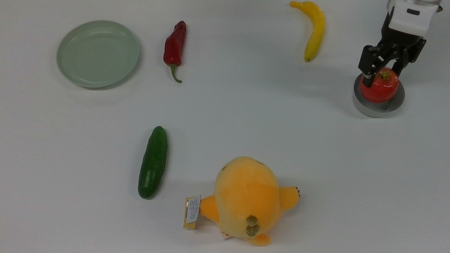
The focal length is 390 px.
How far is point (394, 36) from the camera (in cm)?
75.0
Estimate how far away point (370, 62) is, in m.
0.788
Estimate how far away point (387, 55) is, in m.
0.794
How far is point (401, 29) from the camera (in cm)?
68.2
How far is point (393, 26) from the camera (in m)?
0.684
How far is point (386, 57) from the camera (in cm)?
79.5
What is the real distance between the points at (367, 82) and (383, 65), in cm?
5.4
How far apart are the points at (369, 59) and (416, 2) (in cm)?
13.8
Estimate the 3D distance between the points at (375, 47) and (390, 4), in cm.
9.3
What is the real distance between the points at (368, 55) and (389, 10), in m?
0.096
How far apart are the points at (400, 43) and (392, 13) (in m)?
0.088
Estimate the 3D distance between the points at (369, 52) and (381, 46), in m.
0.032
